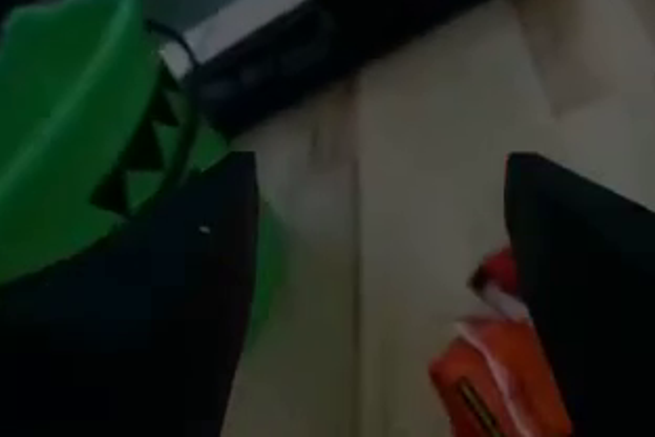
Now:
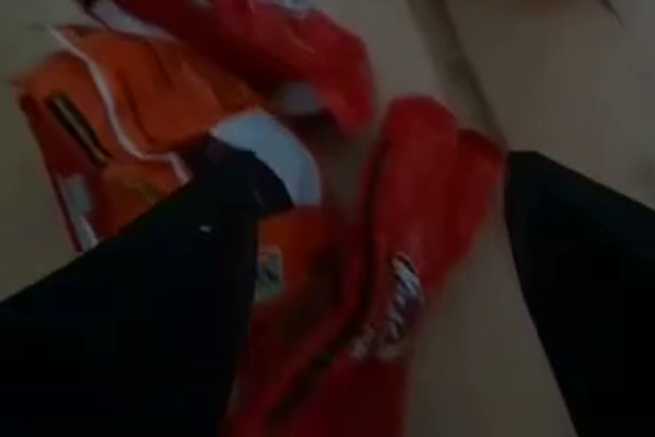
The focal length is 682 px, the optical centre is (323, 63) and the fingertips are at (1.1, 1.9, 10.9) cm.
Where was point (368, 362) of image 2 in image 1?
out of view
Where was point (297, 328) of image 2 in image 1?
out of view
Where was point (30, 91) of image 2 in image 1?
[440, 373]
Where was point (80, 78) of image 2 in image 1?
[480, 368]
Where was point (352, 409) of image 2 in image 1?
out of view
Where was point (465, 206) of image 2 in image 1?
out of view
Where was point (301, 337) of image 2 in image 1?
out of view
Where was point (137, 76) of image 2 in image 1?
[527, 366]
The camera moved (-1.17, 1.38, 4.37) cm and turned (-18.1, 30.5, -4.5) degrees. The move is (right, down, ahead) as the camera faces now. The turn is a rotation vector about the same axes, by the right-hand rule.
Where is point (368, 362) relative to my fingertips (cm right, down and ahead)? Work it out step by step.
Match in image 1: out of view, so can't triangulate
Depth ≈ 12.5 cm
Right of the camera = (x - centre x) * depth / focal length = (368 - 323) * 12.5 / 682 = 0.8 cm
Down from the camera = (y - centre y) * depth / focal length = (362 - 63) * 12.5 / 682 = 5.5 cm
From the fingertips = (right, down, depth) - fingertips = (0.8, 5.5, 12.5) - (1.1, 1.9, 10.9) = (-0.3, 3.6, 1.6) cm
Is that point where the fingertips would close? no
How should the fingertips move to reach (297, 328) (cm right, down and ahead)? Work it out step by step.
Match in image 1: out of view, so can't triangulate
Depth ≈ 12.8 cm
Right of the camera = (x - centre x) * depth / focal length = (297 - 323) * 12.8 / 682 = -0.5 cm
Down from the camera = (y - centre y) * depth / focal length = (328 - 63) * 12.8 / 682 = 5.0 cm
From the fingertips = (right, down, depth) - fingertips = (-0.5, 5.0, 12.8) - (1.1, 1.9, 10.9) = (-1.6, 3.1, 1.9) cm
Is that point where the fingertips would close? no
